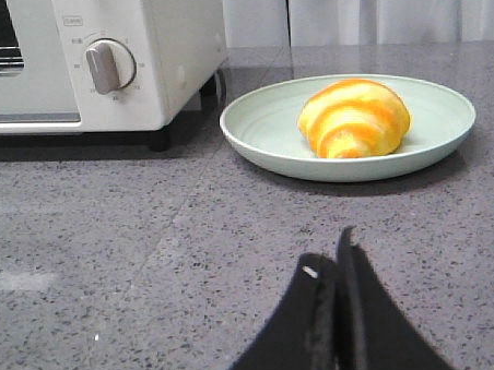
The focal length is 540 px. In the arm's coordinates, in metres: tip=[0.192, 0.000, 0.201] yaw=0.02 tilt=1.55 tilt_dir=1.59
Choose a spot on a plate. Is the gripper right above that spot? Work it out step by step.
Plate: at (259, 122)
Where the gripper would land: below the picture
Offset right in the picture ≈ -0.065 m
Offset up in the picture ≈ 0.332 m
Picture right, in the arm's axes = (cos(yaw), sin(yaw)) = (cos(0.02), sin(0.02)) = (1.000, 0.020)
Picture up, in the arm's axes = (-sin(yaw), cos(yaw)) = (-0.020, 1.000)
Move = offset right × picture right + offset up × picture up = -0.065 × (1.000, 0.020) + 0.332 × (-0.020, 1.000) = (-0.072, 0.331) m
Goal = tip + move = (0.192, 0.000) + (-0.072, 0.331) = (0.120, 0.331) m
Length of the move = √((-0.072)² + 0.331²) = 0.339 m
Lined up (within 0.02 m)? 0.339 ≥ 0.02, so no
